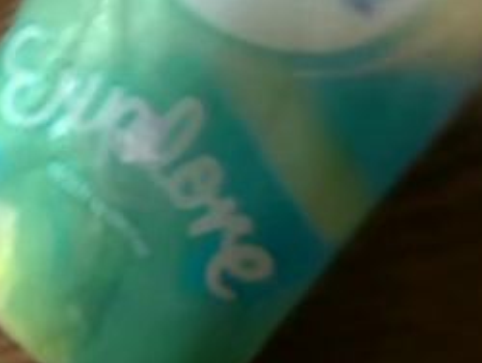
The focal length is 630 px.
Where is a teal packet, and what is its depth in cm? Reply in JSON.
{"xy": [243, 51], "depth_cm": 6.3}
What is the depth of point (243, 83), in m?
0.064
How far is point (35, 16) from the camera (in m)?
0.075
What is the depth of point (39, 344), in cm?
7.5
